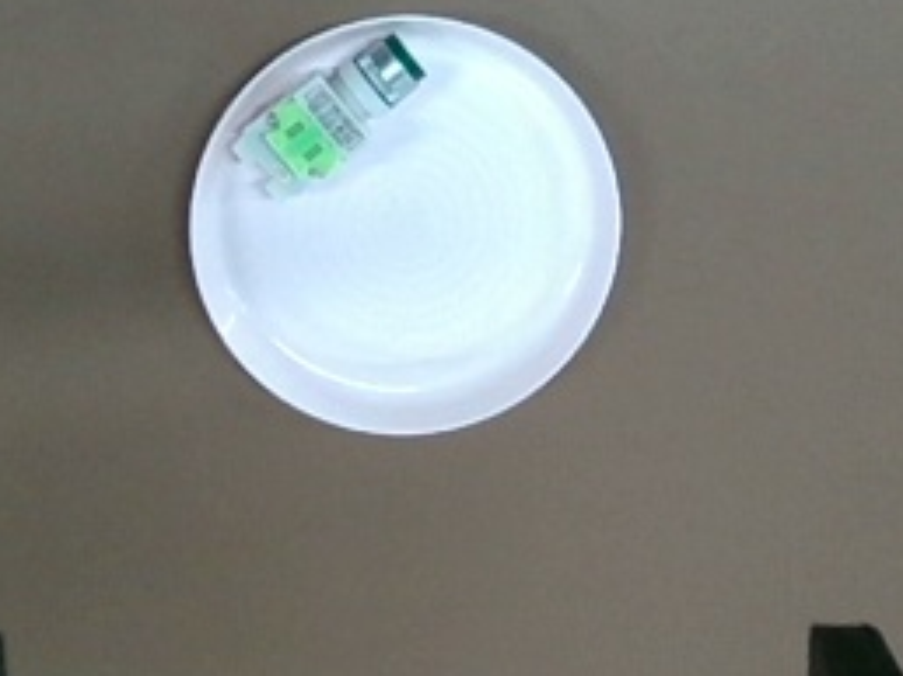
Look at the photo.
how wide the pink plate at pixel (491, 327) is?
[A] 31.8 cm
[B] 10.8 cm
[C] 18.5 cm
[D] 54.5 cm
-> C
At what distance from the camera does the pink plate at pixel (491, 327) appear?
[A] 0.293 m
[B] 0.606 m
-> B
